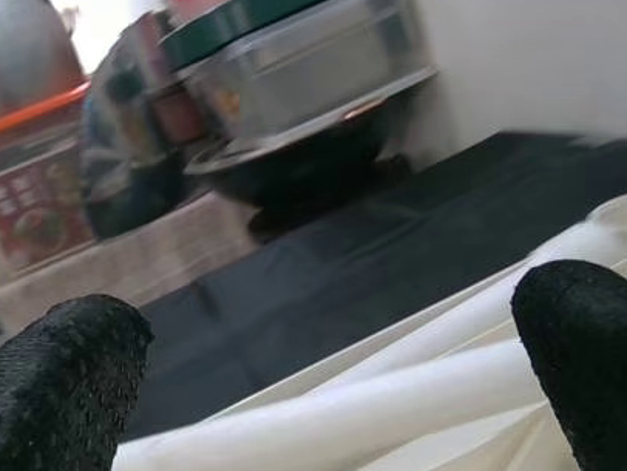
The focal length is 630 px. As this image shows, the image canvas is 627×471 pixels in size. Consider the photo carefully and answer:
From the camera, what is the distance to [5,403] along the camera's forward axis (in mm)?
66

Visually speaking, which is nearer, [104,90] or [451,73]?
[451,73]

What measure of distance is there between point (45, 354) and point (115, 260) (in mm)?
1190

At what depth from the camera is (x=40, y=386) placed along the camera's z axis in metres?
0.07

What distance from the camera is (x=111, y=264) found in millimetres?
1210

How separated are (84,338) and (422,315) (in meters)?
0.31

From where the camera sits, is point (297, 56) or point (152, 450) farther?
point (297, 56)

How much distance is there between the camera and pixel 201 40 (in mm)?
908

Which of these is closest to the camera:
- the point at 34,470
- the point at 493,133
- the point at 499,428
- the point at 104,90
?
the point at 34,470

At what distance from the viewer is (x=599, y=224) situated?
1.363 feet

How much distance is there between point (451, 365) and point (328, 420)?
68mm

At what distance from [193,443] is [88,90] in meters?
0.99

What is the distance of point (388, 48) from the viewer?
2.976ft

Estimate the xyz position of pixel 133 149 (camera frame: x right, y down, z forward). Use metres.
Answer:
(-0.348, -0.164, 1.214)

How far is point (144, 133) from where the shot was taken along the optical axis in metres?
1.23

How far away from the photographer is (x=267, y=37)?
0.86 metres

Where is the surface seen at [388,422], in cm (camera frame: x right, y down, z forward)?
(3.7, 9.5, 31.6)

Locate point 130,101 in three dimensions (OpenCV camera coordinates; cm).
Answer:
(-35.2, -25.5, 120.9)

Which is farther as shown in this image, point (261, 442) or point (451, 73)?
point (451, 73)

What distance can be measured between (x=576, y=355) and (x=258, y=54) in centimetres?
82.3

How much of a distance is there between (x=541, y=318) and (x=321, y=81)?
827 mm

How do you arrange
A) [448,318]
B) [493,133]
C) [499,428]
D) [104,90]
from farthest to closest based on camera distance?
[104,90] → [493,133] → [448,318] → [499,428]

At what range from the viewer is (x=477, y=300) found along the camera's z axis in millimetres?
353
